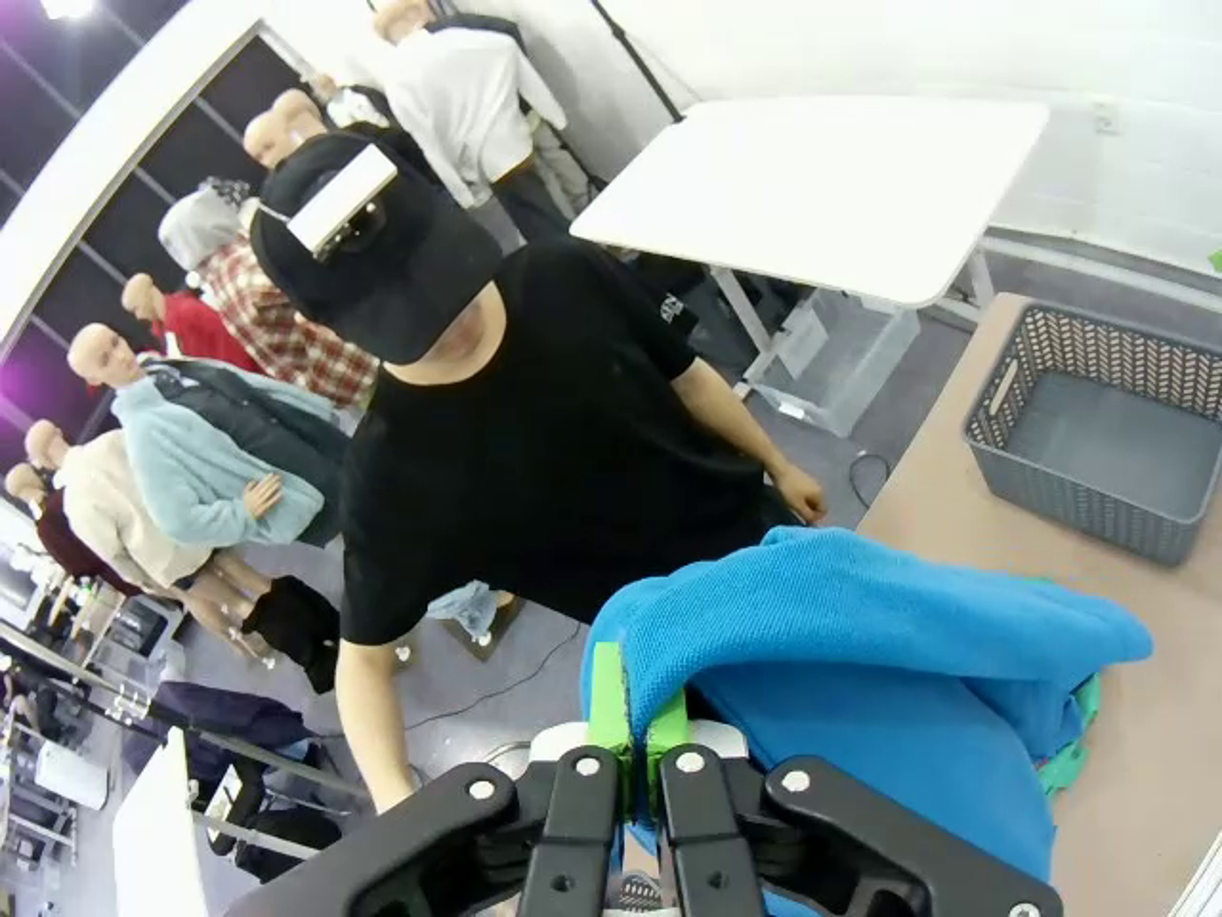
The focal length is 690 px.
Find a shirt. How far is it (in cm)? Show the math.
Pixel: (558, 478)
Opposite edges: (344, 531), (673, 379)
Apparent span = √((673 − 344)² + (531 − 379)²) = 362 px
Real span ≈ 43.2 cm
Distance from the camera = focal length × real span / apparent span = 690 × 43.2 / 362 = 82.3 cm
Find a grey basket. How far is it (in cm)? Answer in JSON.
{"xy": [1093, 428], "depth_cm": 71.5}
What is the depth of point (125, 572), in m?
2.285
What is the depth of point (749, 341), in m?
2.372
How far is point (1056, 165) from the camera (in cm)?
161.8
